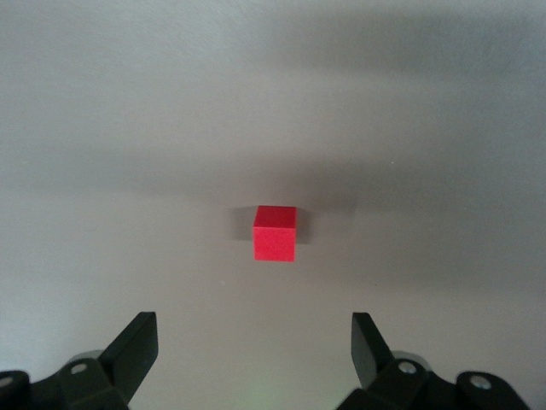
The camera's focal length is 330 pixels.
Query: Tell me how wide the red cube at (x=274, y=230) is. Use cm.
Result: It measures about 3.4 centimeters.
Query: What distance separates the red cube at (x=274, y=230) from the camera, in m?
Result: The camera is 0.260 meters from the red cube at (x=274, y=230).
